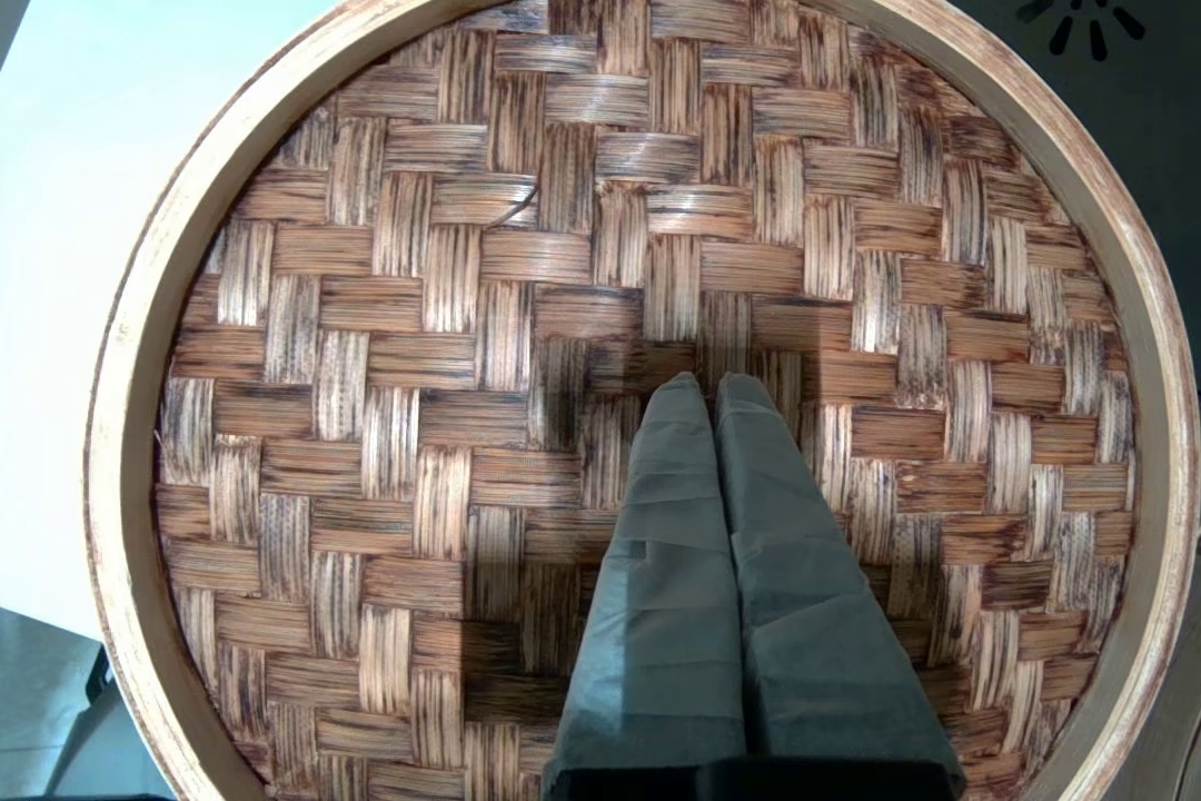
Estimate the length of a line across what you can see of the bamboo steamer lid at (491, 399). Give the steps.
Physical size: about 24.0 cm
Endpoints: (95, 399), (1191, 399)
Apparent size = 1191 - 95 = 1096 px
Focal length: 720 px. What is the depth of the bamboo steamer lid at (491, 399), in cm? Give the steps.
Distance from the camera = focal length * physical size / apparent size = 720 * 24.0 / 1096 = 15.8 cm
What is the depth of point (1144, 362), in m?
0.17
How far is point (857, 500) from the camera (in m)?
0.16
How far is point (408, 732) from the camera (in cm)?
16.0
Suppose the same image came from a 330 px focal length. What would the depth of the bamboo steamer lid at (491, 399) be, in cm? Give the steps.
Distance from the camera = focal length * physical size / apparent size = 330 * 24.0 / 1096 = 7.2 cm
